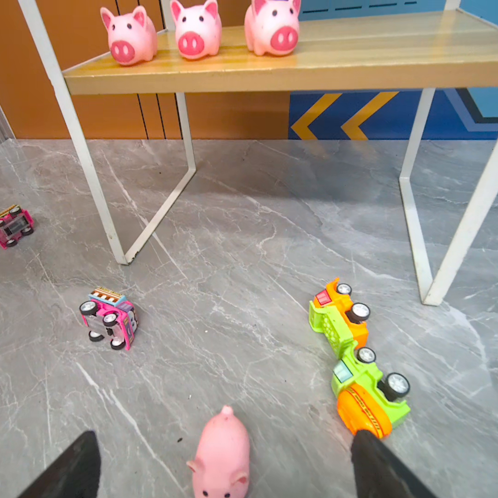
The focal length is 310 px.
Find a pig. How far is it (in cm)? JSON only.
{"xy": [219, 468], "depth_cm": 16.2}
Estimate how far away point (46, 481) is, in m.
0.073
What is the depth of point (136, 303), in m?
0.283
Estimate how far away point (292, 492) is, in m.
0.173
